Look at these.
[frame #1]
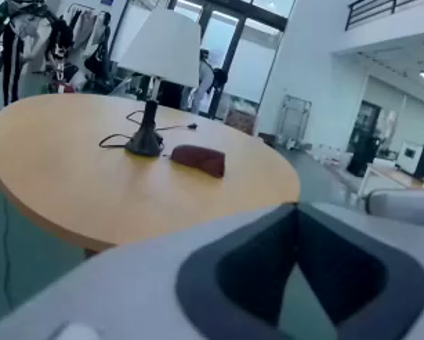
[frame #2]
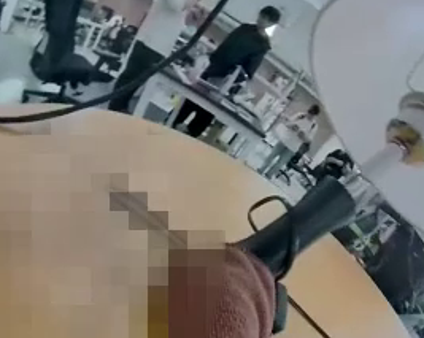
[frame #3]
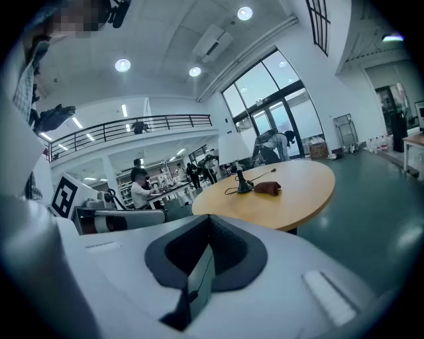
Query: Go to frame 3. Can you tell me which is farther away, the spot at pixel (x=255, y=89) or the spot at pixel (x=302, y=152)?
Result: the spot at pixel (x=255, y=89)
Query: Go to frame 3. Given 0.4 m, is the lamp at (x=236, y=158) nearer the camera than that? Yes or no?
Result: no
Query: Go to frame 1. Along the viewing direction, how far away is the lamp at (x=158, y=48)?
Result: 0.41 m
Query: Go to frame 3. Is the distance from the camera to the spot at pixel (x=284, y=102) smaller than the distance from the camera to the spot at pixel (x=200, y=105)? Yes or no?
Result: yes
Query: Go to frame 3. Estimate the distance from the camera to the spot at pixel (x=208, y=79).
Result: 4.00 m
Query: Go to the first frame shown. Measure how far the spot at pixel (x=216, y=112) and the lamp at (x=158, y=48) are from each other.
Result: 3.73 m
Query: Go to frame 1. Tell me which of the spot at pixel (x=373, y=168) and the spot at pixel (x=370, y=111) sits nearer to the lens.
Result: the spot at pixel (x=373, y=168)
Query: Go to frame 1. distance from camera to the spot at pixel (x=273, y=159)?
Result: 0.78 m
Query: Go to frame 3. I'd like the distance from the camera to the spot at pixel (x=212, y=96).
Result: 4.48 m
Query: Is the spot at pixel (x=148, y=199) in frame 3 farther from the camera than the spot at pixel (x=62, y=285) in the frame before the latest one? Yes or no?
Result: yes
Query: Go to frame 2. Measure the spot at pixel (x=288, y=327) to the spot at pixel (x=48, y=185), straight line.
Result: 0.27 m
